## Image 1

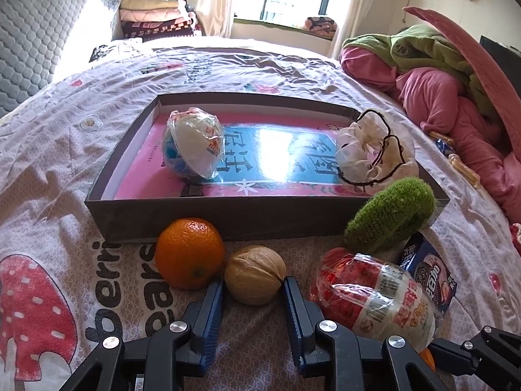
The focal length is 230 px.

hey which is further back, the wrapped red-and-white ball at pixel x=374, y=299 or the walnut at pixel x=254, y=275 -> Of the wrapped red-and-white ball at pixel x=374, y=299 and the walnut at pixel x=254, y=275, the one farther from the camera is the walnut.
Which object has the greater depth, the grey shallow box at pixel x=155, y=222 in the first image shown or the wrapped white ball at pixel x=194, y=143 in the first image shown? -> Between the wrapped white ball at pixel x=194, y=143 in the first image shown and the grey shallow box at pixel x=155, y=222 in the first image shown, the one that lies farther from the camera is the wrapped white ball.
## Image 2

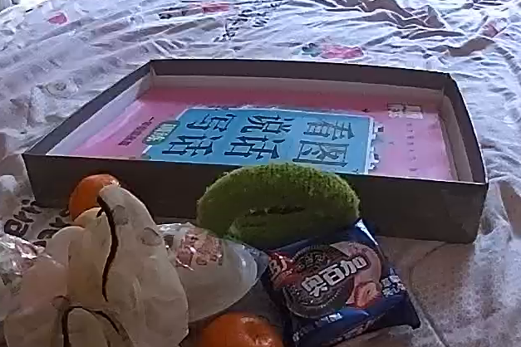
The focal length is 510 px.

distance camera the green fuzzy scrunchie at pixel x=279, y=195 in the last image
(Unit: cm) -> As far as I can tell, the green fuzzy scrunchie at pixel x=279, y=195 in the last image is 23.6 cm from the camera.
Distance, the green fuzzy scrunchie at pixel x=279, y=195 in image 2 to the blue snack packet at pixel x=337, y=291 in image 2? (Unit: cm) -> The green fuzzy scrunchie at pixel x=279, y=195 in image 2 and the blue snack packet at pixel x=337, y=291 in image 2 sit about 5.2 cm from each other.
